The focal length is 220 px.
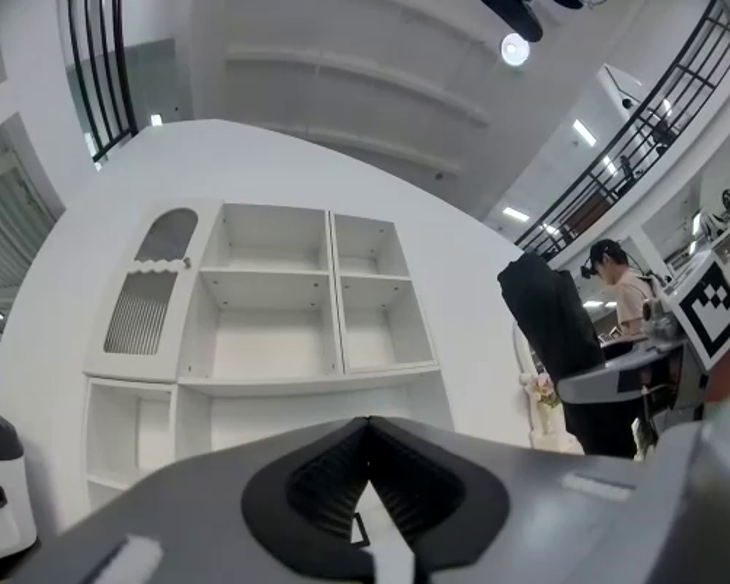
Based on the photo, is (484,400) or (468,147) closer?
(484,400)

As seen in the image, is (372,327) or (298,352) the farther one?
(372,327)

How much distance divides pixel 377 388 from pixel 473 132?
17.017ft

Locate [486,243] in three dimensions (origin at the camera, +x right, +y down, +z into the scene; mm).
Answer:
(972, -407, 1626)

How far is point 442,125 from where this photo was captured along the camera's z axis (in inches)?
146.89

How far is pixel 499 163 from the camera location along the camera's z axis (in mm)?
4127

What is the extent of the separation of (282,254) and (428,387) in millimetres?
807

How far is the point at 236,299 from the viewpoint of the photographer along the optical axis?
70.6 cm

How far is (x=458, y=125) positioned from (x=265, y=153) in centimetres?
415.8

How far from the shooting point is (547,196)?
163.03 inches

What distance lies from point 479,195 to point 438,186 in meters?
1.057

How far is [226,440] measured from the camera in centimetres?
52.6

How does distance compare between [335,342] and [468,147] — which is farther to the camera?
[468,147]

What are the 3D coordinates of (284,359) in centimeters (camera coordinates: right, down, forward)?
(-28.5, 23.4, 72.3)

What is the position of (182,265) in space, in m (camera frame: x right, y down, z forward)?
(-0.520, -0.086, 0.528)

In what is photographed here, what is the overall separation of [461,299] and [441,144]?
4433 mm

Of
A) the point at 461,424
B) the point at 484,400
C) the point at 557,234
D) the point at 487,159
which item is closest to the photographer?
the point at 461,424

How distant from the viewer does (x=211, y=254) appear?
2.114ft

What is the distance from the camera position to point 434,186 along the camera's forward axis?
4.841m

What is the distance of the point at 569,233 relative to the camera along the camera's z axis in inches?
135.68

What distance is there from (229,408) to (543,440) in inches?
53.60

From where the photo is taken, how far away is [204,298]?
0.586 metres

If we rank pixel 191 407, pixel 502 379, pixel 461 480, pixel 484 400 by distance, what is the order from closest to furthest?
pixel 461 480 < pixel 191 407 < pixel 484 400 < pixel 502 379
